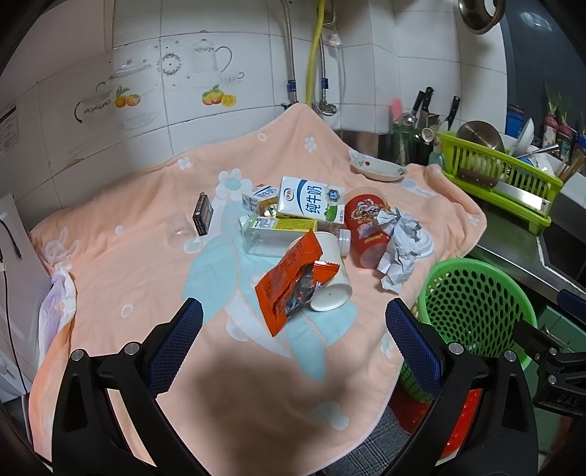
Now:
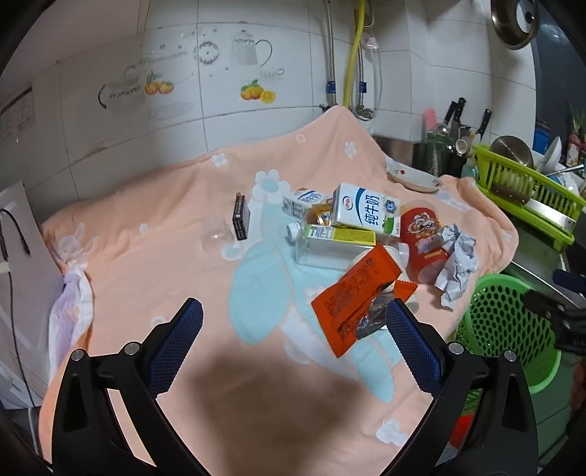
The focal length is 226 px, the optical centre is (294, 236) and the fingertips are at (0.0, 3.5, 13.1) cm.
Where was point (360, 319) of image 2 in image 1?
[287, 299]
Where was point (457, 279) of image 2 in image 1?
[399, 262]
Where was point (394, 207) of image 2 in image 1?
[338, 196]
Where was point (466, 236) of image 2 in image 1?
[408, 219]
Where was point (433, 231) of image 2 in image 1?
[375, 216]
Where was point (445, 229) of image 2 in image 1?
[380, 212]
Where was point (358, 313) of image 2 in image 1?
[286, 293]
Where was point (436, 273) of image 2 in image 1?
[378, 257]
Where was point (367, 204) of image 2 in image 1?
[309, 194]
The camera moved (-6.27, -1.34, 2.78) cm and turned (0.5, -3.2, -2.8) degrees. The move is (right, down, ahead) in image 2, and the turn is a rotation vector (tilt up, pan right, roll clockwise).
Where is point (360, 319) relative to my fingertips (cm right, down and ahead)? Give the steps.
In image 1: (287, 299)
Lens distortion: too large to triangulate
Depth: about 20.7 cm
Right of the camera: about 6.5 cm
Down from the camera: about 8.3 cm
From the fingertips = (right, down, depth) - fingertips = (6.5, 8.3, 20.7) - (0.0, 3.5, 13.1) = (6.5, 4.8, 7.6) cm
Between the fingers? no
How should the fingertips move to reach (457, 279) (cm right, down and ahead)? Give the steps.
In image 1: (399, 262)
Lens distortion: too large to triangulate
Depth: about 23.6 cm
Right of the camera: about 21.3 cm
Down from the camera: about 5.7 cm
From the fingertips = (right, down, depth) - fingertips = (21.3, 5.7, 23.6) - (0.0, 3.5, 13.1) = (21.3, 2.2, 10.5) cm
Between the fingers? no
